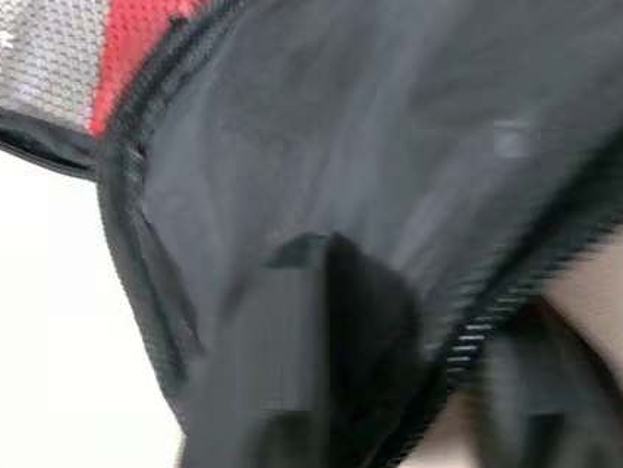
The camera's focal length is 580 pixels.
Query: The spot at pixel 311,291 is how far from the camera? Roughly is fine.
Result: Around 7 cm
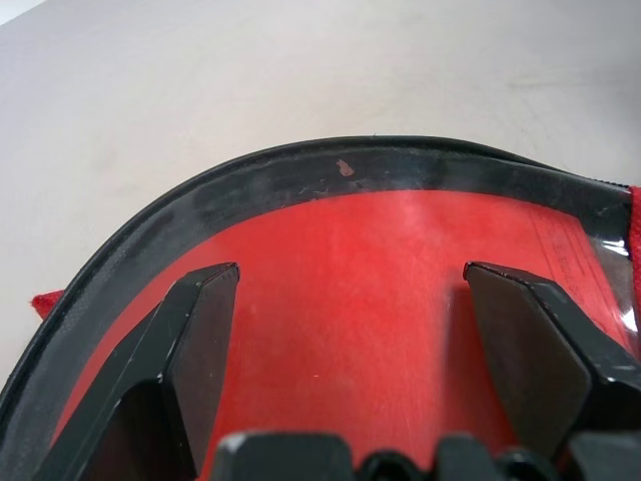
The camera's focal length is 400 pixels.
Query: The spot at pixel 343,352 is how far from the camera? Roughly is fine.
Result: Around 10 cm
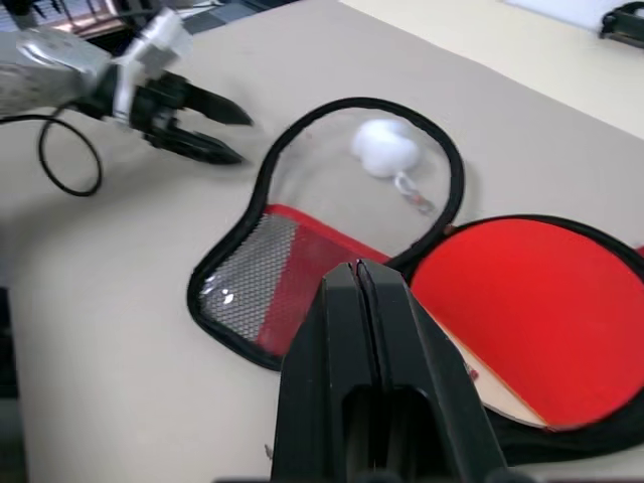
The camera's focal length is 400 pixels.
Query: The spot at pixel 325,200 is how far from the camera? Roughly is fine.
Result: Around 38 cm
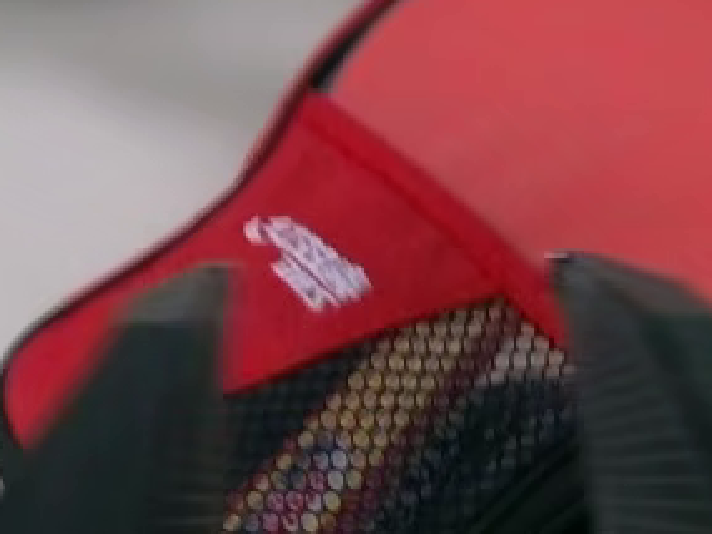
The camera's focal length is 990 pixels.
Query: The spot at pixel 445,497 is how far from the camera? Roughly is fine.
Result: Around 21 cm
